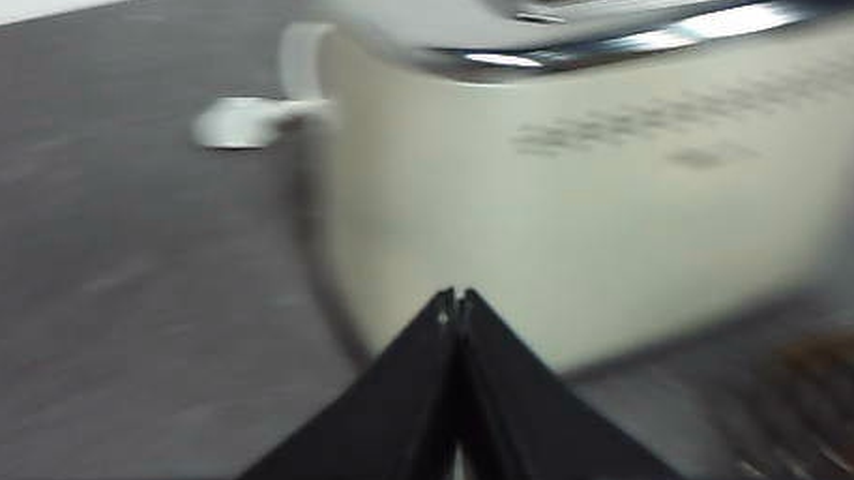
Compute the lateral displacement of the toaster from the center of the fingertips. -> 5.1 cm right
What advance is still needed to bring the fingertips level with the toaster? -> 16.1 cm
